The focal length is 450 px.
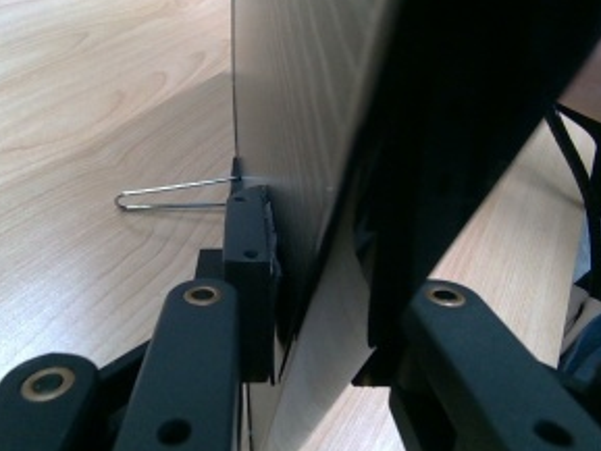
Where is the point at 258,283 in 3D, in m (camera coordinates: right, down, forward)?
(-0.008, 0.011, 0.083)

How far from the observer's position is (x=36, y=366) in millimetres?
59

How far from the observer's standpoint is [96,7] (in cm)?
34.5

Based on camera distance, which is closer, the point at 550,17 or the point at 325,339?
the point at 550,17

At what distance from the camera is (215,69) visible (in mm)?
361

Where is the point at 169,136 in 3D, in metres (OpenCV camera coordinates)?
(-0.090, -0.061, 0.301)

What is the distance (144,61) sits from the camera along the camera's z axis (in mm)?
333

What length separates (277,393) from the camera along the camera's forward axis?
98 millimetres

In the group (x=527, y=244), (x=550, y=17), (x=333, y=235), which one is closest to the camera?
(x=550, y=17)

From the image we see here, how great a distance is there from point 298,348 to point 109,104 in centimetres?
27.1

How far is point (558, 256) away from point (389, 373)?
383 mm

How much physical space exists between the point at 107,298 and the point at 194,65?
21.3 cm

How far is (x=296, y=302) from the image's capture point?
76mm

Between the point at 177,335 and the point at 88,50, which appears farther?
the point at 88,50

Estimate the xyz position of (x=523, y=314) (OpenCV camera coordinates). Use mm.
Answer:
(160, 65, 348)

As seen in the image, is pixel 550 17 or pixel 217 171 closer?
pixel 550 17

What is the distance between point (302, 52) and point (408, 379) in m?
0.06

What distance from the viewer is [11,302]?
202 millimetres

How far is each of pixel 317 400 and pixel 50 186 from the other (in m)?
0.22

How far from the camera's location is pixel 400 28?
39 mm

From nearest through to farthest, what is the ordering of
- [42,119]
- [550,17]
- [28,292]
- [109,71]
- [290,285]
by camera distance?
1. [550,17]
2. [290,285]
3. [28,292]
4. [42,119]
5. [109,71]

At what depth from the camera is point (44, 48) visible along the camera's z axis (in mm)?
298

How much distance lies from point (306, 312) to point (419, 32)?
0.05m
